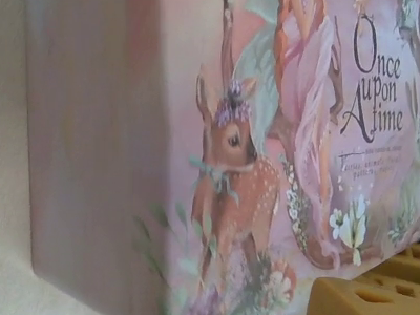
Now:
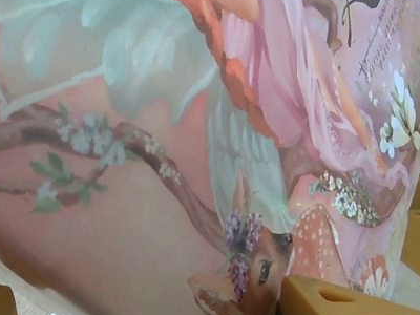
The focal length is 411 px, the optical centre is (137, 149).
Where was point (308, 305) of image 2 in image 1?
on the gripper
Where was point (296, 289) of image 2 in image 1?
on the gripper
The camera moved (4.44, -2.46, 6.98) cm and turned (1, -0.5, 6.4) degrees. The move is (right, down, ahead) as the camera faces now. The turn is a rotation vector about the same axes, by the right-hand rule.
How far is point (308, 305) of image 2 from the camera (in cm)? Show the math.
In image 1: it moves with the camera, so can't triangulate
Depth by eye: about 7.6 cm
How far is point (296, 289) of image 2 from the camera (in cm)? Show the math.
In image 1: it moves with the camera, so can't triangulate
Depth by eye: about 8.2 cm
